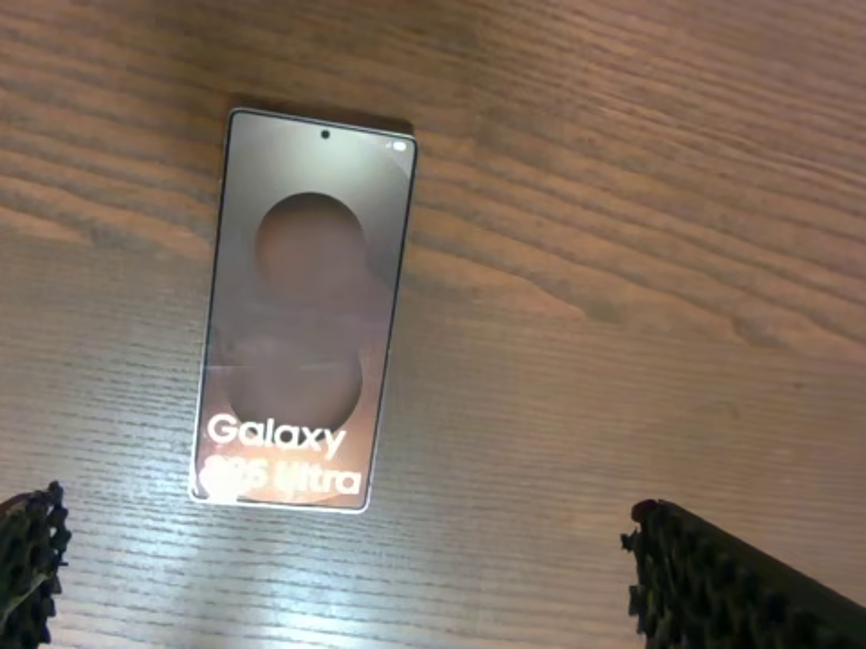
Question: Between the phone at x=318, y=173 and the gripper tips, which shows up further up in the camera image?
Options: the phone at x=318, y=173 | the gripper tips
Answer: the phone at x=318, y=173

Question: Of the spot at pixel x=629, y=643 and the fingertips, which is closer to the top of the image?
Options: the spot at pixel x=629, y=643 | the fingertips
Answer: the fingertips

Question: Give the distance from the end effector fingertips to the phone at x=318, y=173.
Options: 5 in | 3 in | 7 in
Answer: 7 in

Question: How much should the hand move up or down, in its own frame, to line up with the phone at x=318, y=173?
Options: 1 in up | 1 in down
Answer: 1 in up

